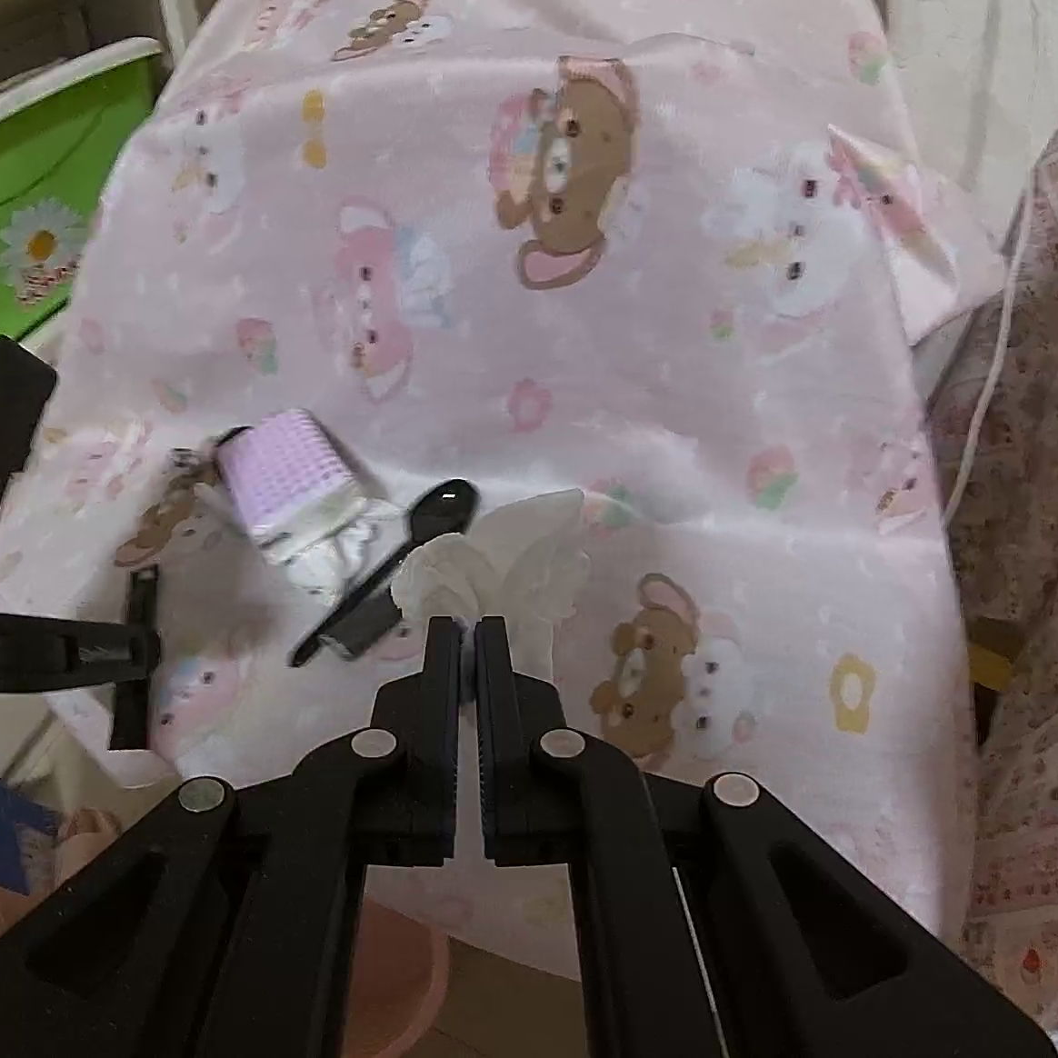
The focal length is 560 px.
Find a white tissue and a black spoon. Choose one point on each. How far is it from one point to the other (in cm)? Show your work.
White tissue: pixel (518, 563), depth ≈ 14.7 cm
Black spoon: pixel (447, 510), depth ≈ 25.9 cm
Gap across the image ≈ 2.4 cm
Depth gap = 25.9 − 14.7 = 11.2 cm
Distance = √(gap across the image² + depth gap²) = √(2.4² + 11.2²) = 11.5 cm
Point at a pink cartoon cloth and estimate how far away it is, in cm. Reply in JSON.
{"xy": [538, 182], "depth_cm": 17.9}
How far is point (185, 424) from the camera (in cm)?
32.3
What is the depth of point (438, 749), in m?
0.081
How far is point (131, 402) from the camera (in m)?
0.320
